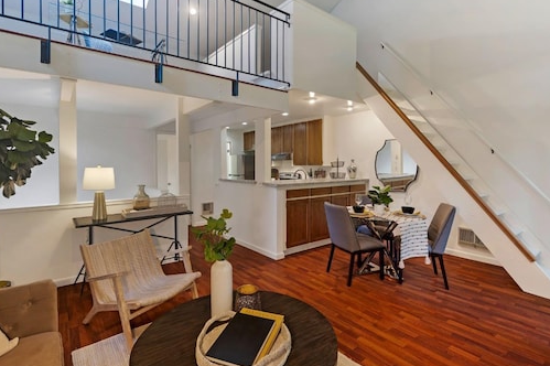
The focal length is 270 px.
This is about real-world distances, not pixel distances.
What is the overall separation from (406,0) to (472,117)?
7.23ft

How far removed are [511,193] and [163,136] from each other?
6.43 m

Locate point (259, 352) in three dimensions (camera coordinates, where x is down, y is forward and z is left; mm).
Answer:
(755, 1284, 71)

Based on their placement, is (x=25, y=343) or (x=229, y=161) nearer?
(x=25, y=343)

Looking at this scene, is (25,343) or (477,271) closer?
(25,343)

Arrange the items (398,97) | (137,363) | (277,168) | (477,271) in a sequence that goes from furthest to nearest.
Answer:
1. (277,168)
2. (398,97)
3. (477,271)
4. (137,363)

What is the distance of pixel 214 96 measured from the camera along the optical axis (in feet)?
10.1

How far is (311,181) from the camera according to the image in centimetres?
436

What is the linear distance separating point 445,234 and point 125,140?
18.8ft

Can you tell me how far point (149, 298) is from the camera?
7.16 ft

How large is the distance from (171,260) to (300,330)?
111 inches

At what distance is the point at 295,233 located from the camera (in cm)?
424

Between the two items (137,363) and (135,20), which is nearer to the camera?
(137,363)

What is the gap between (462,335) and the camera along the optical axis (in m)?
2.29

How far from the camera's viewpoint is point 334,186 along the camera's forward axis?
4707 mm

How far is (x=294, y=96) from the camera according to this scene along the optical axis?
402cm

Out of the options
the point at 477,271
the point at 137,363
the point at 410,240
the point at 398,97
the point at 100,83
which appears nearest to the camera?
the point at 137,363

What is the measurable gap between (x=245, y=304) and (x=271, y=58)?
343cm

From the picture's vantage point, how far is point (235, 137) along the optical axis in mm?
6899

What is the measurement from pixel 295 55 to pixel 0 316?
367cm

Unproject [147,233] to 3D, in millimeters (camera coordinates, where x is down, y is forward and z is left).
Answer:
(489, 2753, 1277)

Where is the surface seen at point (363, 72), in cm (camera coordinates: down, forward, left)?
(-176, 426, -138)

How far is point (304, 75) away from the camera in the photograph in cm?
371
